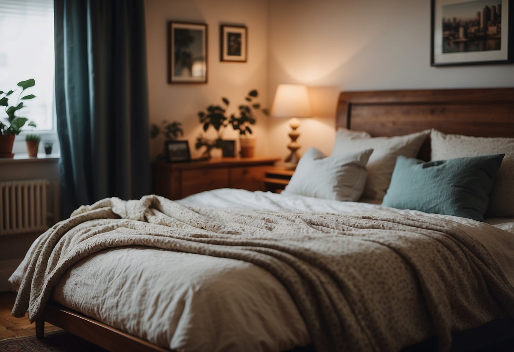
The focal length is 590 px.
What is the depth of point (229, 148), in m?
4.793
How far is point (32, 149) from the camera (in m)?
3.979
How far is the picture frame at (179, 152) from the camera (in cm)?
443.8
